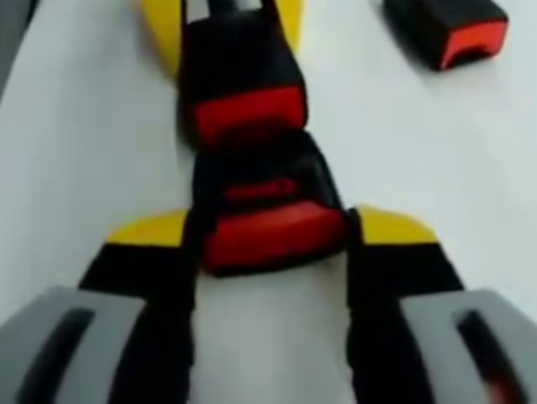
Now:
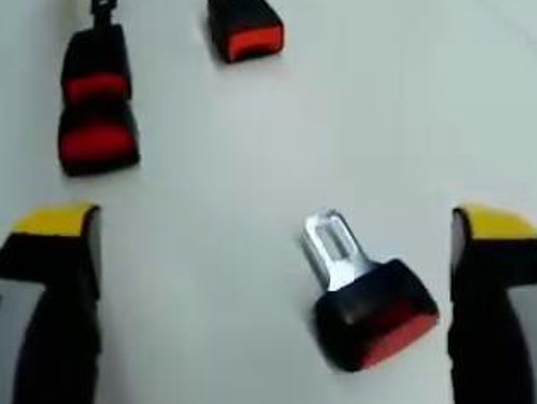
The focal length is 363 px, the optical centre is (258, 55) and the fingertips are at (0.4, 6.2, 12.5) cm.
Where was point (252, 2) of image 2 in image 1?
out of view
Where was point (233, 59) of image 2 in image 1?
[445, 63]
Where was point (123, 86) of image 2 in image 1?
[300, 102]
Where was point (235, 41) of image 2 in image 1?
[454, 40]
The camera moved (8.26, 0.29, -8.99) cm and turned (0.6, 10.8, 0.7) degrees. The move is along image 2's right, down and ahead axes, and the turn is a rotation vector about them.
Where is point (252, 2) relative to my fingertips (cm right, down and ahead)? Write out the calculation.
Match in image 1: out of view, so can't triangulate
Depth by eye ≈ 29.5 cm
Right of the camera = (x - centre x) · depth / focal length = (252 - 258) · 29.5 / 363 = -0.5 cm
Down from the camera = (y - centre y) · depth / focal length = (2 - 55) · 29.5 / 363 = -4.3 cm
From the fingertips = (right, down, depth) - fingertips = (-0.5, -4.3, 29.5) - (0.4, 6.2, 12.5) = (-0.9, -10.5, 17.0) cm
Between the fingers? no
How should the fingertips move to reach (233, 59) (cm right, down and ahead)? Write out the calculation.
Match in image 1: (445, 63)
Lens distortion: too large to triangulate
Depth by eye ≈ 27.5 cm
Right of the camera = (x - centre x) · depth / focal length = (233 - 258) · 27.5 / 363 = -1.9 cm
Down from the camera = (y - centre y) · depth / focal length = (59 - 55) · 27.5 / 363 = 0.3 cm
From the fingertips = (right, down, depth) - fingertips = (-1.9, 0.3, 27.5) - (0.4, 6.2, 12.5) = (-2.3, -5.9, 15.0) cm
Between the fingers? no
